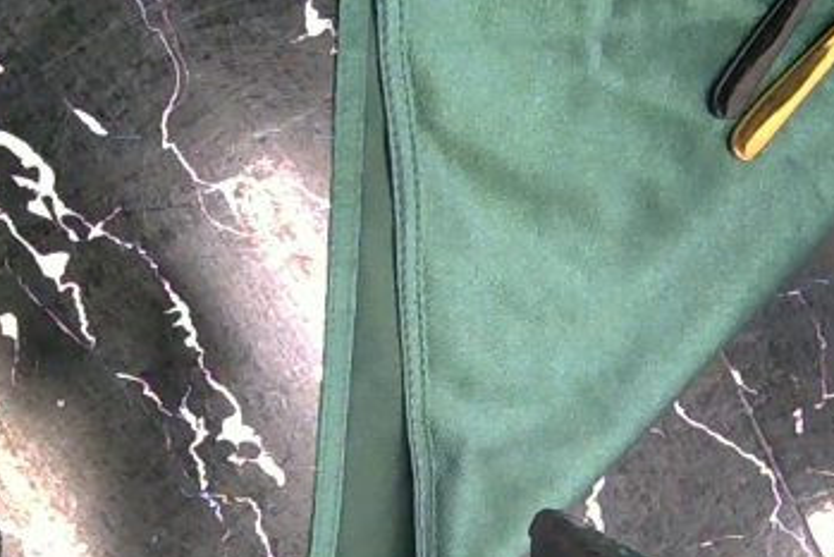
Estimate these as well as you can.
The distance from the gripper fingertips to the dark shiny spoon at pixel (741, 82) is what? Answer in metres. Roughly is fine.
about 0.22 m
